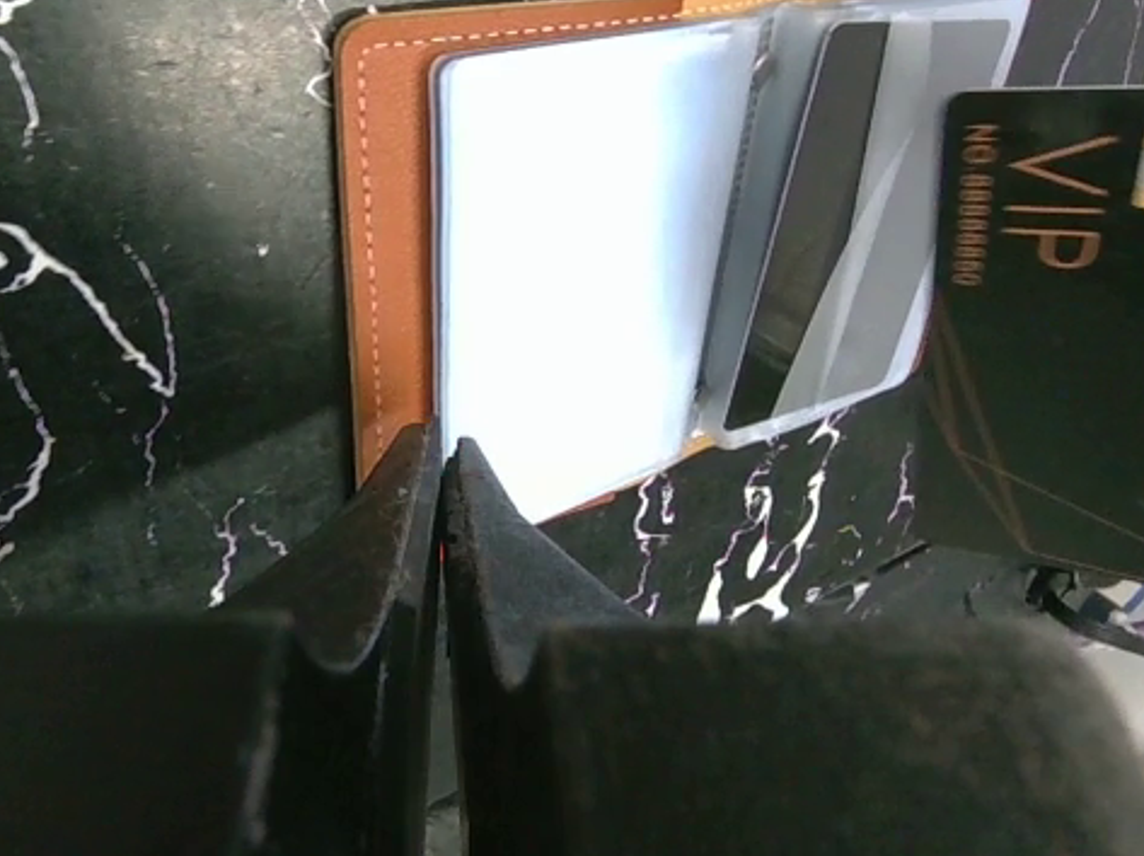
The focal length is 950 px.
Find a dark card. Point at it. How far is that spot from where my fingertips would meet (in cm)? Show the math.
Where the fingertips would meet: at (440, 448), depth ≈ 14.9 cm
Dark card: at (1084, 346), depth ≈ 14.3 cm
Forward = object depth − fingertip depth = 14.3 − 14.9 = -0.6 cm
Right of the fingertips ≈ 9.8 cm
Down from the fingertips ≈ -1.6 cm
Total distance = √(forward² + right² + down²) = √((-0.6)² + 9.8² + (-1.6)²) = 9.9 cm
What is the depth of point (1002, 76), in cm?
19.4
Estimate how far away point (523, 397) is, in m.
0.17
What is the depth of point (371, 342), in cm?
15.3
